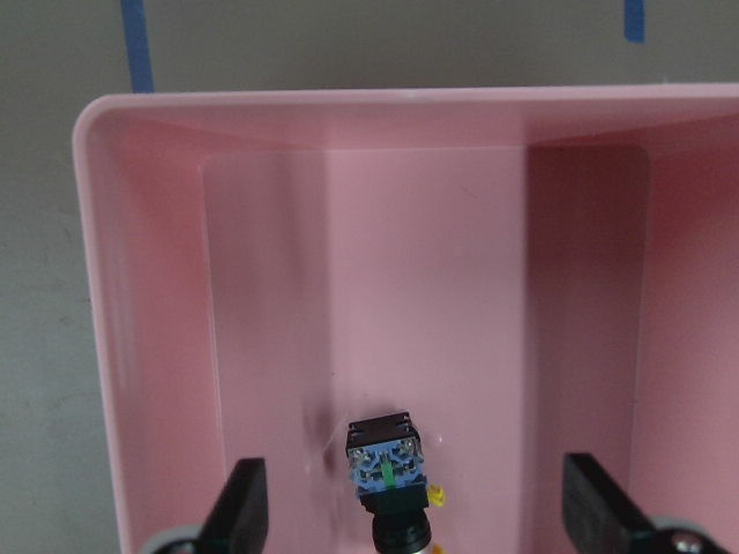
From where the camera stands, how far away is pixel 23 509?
10.98 inches

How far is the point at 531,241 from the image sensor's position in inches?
10.32

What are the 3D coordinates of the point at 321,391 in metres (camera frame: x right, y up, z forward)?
(-0.025, -0.057, 0.270)

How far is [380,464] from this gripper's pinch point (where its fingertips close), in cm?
9.2

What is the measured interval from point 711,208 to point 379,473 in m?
0.186

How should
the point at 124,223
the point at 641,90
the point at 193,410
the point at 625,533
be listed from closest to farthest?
the point at 625,533, the point at 641,90, the point at 124,223, the point at 193,410

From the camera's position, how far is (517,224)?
0.260 meters

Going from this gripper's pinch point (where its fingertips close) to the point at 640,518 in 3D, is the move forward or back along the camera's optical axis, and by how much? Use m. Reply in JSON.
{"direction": "back", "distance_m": 0.048}

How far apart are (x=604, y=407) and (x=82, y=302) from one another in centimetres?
26.8

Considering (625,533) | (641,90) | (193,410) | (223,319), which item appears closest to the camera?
(625,533)

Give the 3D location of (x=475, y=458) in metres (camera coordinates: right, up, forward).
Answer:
(0.054, -0.094, 0.280)

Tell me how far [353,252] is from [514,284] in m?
0.081

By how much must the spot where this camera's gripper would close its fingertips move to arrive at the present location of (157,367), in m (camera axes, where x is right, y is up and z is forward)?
(-0.092, 0.025, 0.040)

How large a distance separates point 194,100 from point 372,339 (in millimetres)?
150

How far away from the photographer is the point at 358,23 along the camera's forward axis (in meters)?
0.243

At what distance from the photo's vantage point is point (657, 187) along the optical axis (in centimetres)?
25.7

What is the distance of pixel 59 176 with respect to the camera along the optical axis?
249 millimetres

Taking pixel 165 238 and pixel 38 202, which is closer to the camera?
pixel 165 238

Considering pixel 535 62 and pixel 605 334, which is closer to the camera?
pixel 535 62

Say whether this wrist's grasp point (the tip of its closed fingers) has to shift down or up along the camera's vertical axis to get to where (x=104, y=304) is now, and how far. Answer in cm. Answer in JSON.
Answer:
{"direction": "up", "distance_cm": 5.0}

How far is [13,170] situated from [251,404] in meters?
0.157

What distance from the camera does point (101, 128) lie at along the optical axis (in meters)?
0.158

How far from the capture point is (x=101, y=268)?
16.2 cm

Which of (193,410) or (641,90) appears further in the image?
(193,410)

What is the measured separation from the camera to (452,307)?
0.872 feet

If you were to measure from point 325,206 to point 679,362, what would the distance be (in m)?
0.181

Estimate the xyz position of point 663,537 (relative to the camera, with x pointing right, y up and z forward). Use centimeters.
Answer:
(5.7, -5.0, 10.4)
